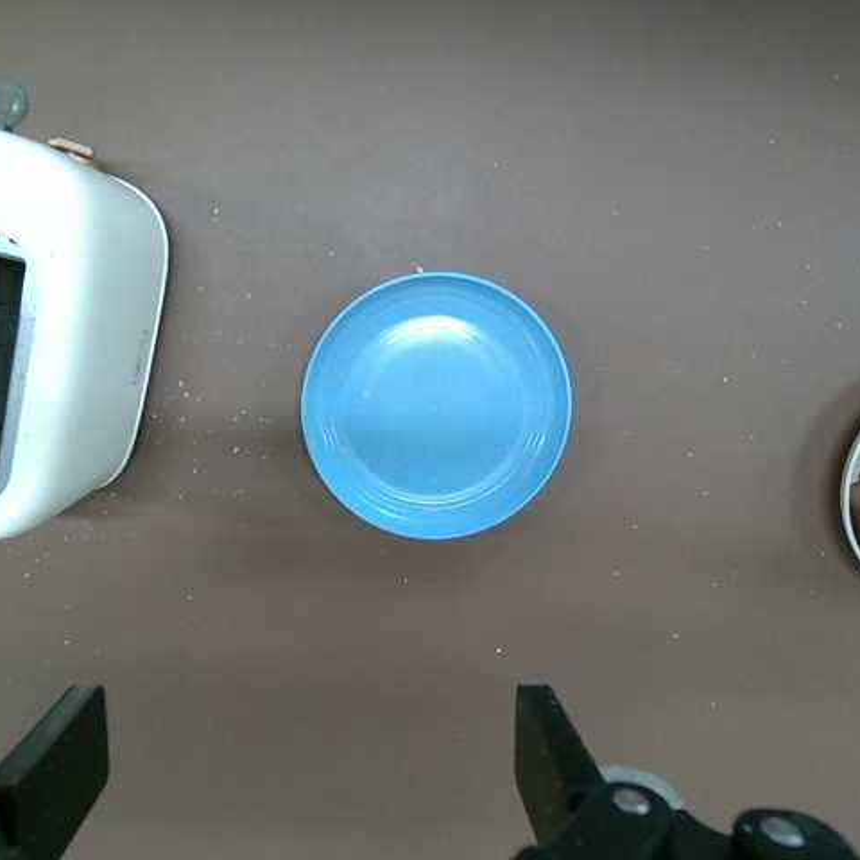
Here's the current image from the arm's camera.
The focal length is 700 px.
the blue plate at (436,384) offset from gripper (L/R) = Right: 6.9 centimeters
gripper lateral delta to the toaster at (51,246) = Left: 14.7 centimeters
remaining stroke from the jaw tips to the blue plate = 36.8 centimeters
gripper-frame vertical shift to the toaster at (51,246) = Up: 14.3 centimeters
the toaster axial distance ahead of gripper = 20.2 centimeters
